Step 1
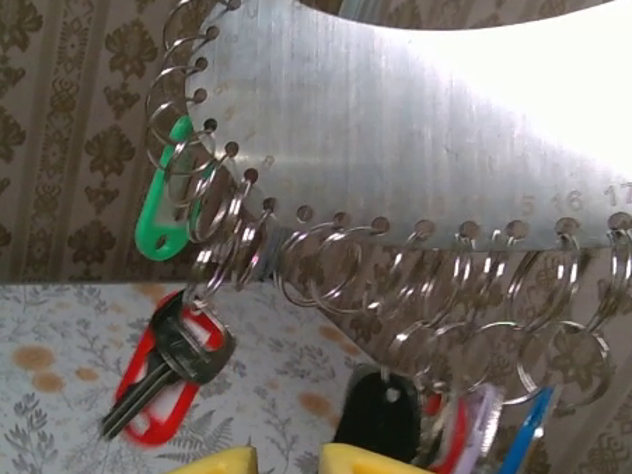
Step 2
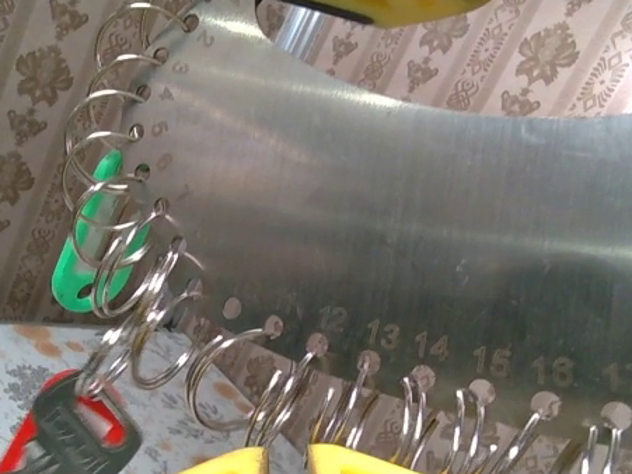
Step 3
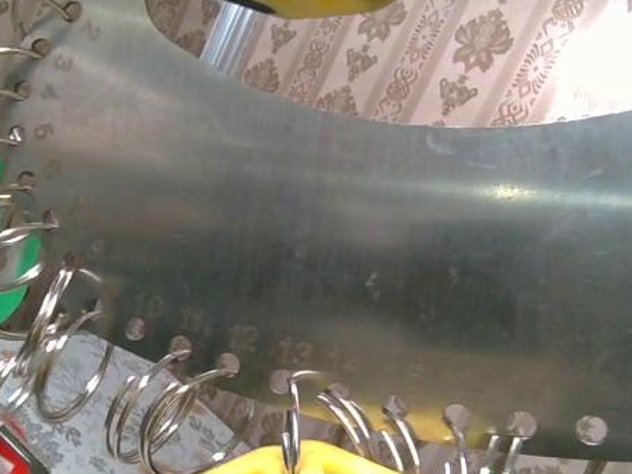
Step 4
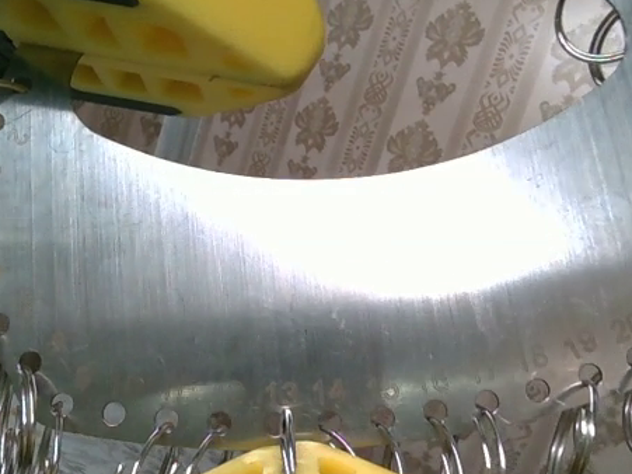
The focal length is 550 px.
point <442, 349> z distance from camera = 10 centimetres.
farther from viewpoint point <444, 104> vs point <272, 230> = Point <444, 104>.
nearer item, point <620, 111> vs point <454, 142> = Point <620, 111>.
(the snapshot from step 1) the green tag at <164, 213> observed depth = 15 centimetres.
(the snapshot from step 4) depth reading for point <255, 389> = 10 centimetres.
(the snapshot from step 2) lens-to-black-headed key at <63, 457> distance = 11 centimetres.
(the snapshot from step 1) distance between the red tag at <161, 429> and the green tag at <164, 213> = 6 centimetres.
